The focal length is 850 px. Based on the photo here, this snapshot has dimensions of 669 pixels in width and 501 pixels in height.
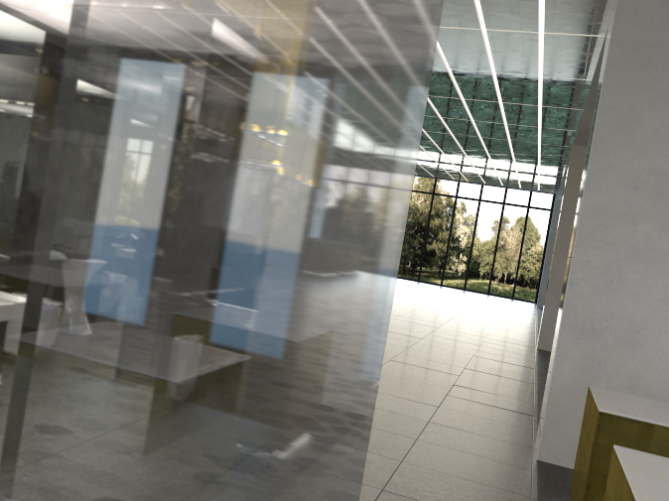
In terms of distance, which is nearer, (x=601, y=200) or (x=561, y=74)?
(x=601, y=200)

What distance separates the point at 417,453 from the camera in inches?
382

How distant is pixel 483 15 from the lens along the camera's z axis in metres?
14.1

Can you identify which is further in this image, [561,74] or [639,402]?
[561,74]

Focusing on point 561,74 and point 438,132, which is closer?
point 561,74

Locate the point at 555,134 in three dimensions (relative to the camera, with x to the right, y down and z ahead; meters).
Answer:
(6.10, -3.36, 26.43)

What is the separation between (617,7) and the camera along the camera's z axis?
10.6 meters

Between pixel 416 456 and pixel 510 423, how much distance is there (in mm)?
3473

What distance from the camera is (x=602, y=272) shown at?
1062 centimetres

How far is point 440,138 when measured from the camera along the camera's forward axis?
1225 inches

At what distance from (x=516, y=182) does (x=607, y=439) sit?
125 feet

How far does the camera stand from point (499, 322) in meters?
30.8

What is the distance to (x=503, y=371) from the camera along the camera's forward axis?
1812 centimetres

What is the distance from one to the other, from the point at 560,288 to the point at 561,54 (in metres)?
9.24

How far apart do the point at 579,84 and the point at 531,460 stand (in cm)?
1032

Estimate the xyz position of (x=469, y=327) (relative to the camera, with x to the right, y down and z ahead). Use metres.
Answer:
(3.78, 2.22, 26.66)

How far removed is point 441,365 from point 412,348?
5.90ft

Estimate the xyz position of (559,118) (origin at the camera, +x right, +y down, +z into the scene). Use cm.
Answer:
(551, -338, 2344)

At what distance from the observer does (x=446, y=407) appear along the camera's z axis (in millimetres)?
12870

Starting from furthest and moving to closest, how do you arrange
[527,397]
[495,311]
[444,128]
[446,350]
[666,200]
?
1. [495,311]
2. [444,128]
3. [446,350]
4. [527,397]
5. [666,200]

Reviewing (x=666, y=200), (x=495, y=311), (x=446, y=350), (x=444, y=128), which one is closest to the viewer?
(x=666, y=200)

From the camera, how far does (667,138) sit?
10495mm

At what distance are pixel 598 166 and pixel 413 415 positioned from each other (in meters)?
3.83
